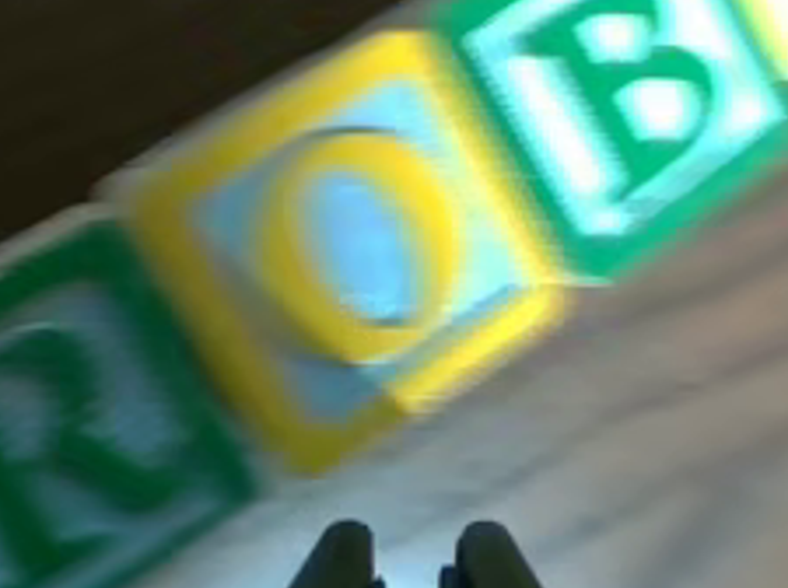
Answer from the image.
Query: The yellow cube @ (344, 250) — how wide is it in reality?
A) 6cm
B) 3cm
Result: B
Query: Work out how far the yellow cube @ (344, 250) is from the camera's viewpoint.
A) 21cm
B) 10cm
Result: B
